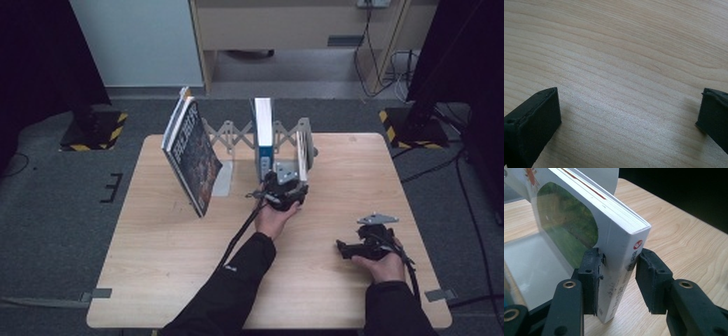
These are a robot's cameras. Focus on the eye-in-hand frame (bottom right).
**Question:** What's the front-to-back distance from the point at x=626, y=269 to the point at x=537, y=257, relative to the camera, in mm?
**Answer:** 113

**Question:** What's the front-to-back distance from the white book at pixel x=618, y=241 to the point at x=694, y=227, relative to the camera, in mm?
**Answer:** 252

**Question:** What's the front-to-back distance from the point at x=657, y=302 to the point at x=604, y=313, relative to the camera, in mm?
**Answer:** 68

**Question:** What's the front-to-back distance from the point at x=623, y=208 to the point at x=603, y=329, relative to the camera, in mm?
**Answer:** 77

